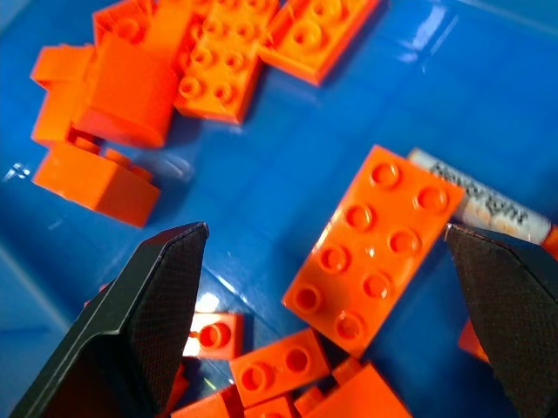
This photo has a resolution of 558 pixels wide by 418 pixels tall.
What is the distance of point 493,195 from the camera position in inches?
4.39

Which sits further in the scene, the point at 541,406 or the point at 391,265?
the point at 391,265

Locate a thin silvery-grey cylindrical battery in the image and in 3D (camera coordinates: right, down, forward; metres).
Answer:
[480, 205], at (0.067, -0.001, 0.110)

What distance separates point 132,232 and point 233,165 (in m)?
0.052

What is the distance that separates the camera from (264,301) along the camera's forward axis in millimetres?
127

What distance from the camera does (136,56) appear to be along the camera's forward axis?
138 mm

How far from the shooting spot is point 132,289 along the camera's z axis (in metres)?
0.065

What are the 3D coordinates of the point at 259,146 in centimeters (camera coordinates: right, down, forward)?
(-0.7, -2.6, 14.5)

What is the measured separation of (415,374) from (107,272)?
12.2 cm

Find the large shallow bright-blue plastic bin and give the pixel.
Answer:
(288,165)

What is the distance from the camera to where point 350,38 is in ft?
0.483

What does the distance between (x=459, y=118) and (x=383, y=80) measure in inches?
1.33

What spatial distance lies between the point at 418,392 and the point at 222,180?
0.104 metres

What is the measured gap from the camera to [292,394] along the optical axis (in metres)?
0.110

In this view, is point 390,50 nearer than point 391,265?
No

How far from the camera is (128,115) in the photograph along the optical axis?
0.135 meters

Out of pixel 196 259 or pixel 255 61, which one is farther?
pixel 255 61

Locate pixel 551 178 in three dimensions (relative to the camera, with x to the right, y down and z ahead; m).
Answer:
(0.097, -0.011, 0.119)

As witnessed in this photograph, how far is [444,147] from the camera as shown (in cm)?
12.9

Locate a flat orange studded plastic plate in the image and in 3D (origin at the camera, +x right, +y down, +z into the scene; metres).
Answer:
(371, 247), at (0.031, 0.012, 0.110)
